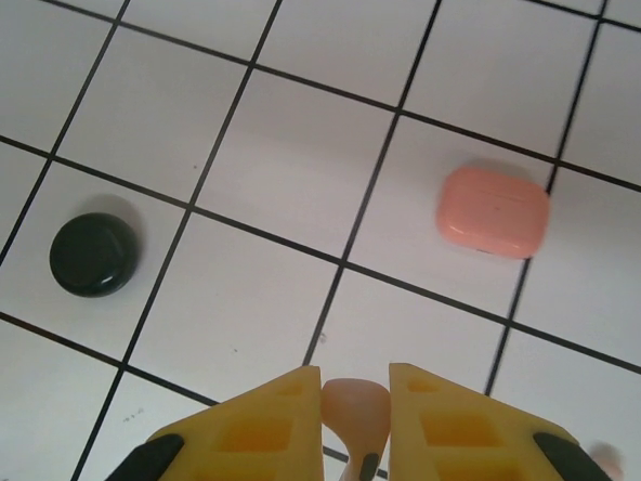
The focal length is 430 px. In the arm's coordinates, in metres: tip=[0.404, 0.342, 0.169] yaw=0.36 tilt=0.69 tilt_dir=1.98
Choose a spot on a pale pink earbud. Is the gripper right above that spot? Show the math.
Pale pink earbud: pixel (355, 412)
Where the gripper would land: (355, 389)
Error right in the picture ≈ 0.000 m
Error up in the picture ≈ -0.004 m
Picture right, in the arm's axes = (cos(yaw), sin(yaw)) = (cos(0.36), sin(0.36)) = (0.936, 0.352)
Picture up, in the arm's axes = (-sin(yaw), cos(yaw)) = (-0.352, 0.936)
Move = error right * picture right + error up * picture up = 0.000 * (0.936, 0.352) + (-0.004) * (-0.352, 0.936) = (0.001, -0.004) m
Target = tip + move = (0.404, 0.342) + (0.001, -0.004) = (0.405, 0.338) m
Length of the move = sqrt(0.001^2 + (-0.004)^2) = 0.004 m
Lined up (within 0.02 m)? 0.004 < 0.02, so yes
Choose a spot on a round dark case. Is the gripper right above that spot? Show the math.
Round dark case: pixel (94, 252)
Where the gripper would land: (355, 389)
Error right in the picture ≈ -0.153 m
Error up in the picture ≈ 0.057 m
Picture right, in the arm's axes = (cos(yaw), sin(yaw)) = (cos(0.36), sin(0.36)) = (0.936, 0.352)
Picture up, in the arm's axes = (-sin(yaw), cos(yaw)) = (-0.352, 0.936)
Move = error right * picture right + error up * picture up = -0.153 * (0.936, 0.352) + 0.057 * (-0.352, 0.936) = (-0.163, -0.001) m
Target = tip + move = (0.404, 0.342) + (-0.163, -0.001) = (0.241, 0.341) m
Length of the move = sqrt((-0.163)^2 + (-0.001)^2) = 0.163 m
Lined up (within 0.02 m)? 0.163 >= 0.02, so no
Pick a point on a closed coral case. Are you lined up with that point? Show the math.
Closed coral case: pixel (493, 209)
Where the gripper would land: (355, 389)
Error right in the picture ≈ 0.071 m
Error up in the picture ≈ 0.075 m
Picture right, in the arm's axes = (cos(yaw), sin(yaw)) = (cos(0.36), sin(0.36)) = (0.936, 0.352)
Picture up, in the arm's axes = (-sin(yaw), cos(yaw)) = (-0.352, 0.936)
Move = error right * picture right + error up * picture up = 0.071 * (0.936, 0.352) + 0.075 * (-0.352, 0.936) = (0.040, 0.095) m
Target = tip + move = (0.404, 0.342) + (0.040, 0.095) = (0.444, 0.437) m
Length of the move = sqrt(0.040^2 + 0.095^2) = 0.103 m
Lined up (within 0.02 m)? 0.103 >= 0.02, so no
